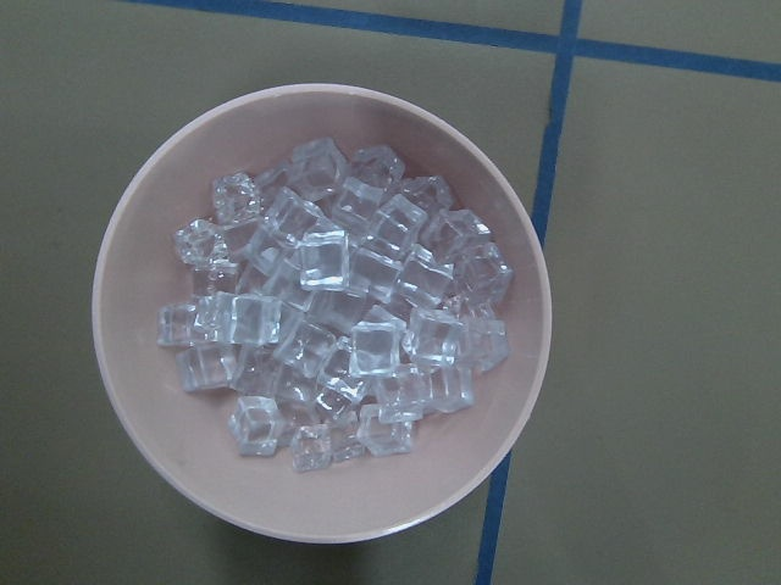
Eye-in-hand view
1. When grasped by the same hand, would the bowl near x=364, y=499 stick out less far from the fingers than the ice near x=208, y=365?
No.
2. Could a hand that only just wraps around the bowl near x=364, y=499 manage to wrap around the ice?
Yes.
